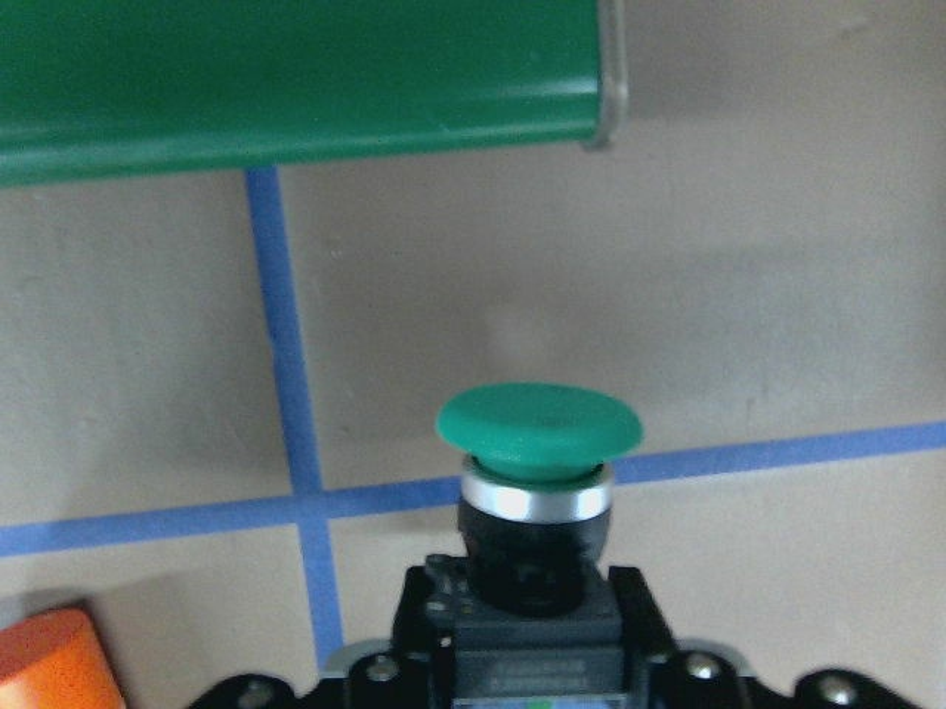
1. What distance separates the green-capped button from the camera?
Options: 6 cm | 13 cm
13 cm
2. Please tell me the depth of the orange cylinder as seen from the camera.
Options: 10 cm | 19 cm
19 cm
3. What's the biggest dimension of the green-capped button?
Options: 3 cm | 7 cm | 12 cm | 4 cm
4 cm
